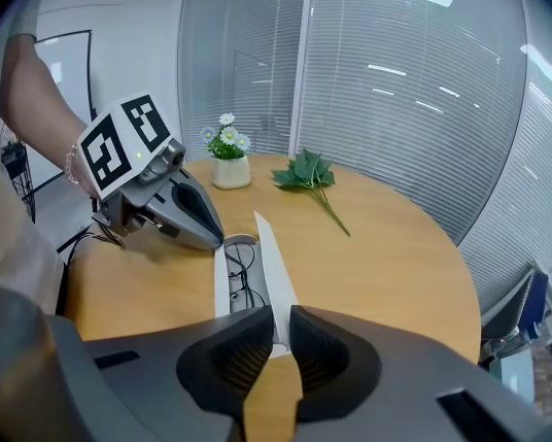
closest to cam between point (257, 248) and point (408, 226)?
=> Point (257, 248)
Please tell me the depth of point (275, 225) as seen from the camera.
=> 11.7 inches
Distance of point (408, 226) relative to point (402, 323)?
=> 11.7 inches
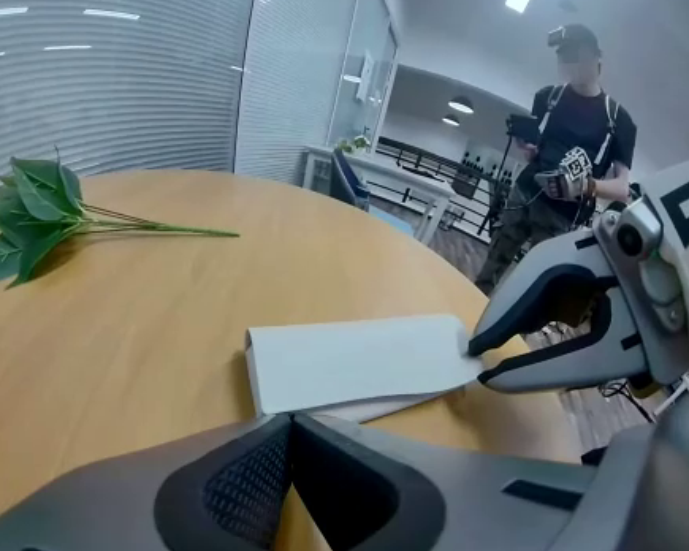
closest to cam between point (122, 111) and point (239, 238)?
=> Point (239, 238)
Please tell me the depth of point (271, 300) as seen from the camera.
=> 7.7 inches
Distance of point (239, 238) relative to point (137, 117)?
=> 27.2 inches
